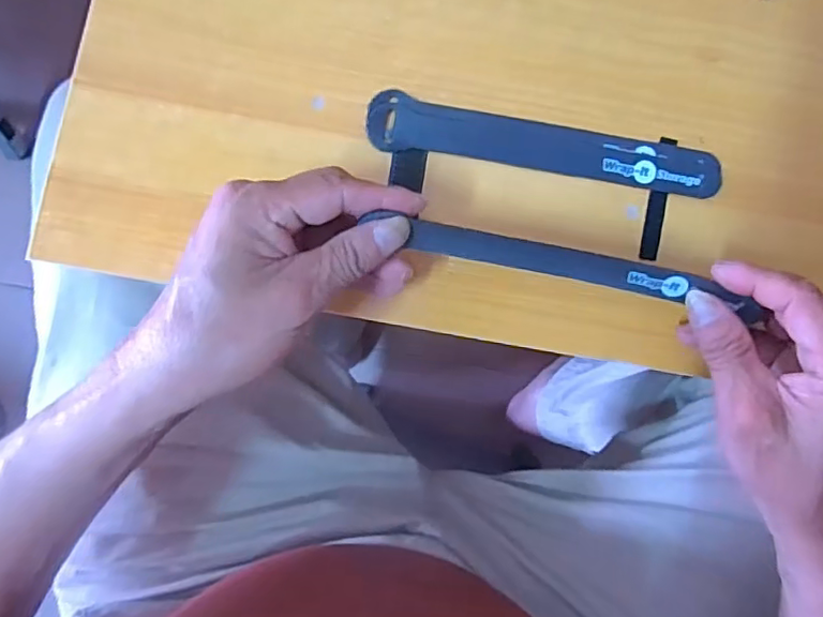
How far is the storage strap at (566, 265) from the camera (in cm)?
29.9
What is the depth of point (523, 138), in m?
0.336
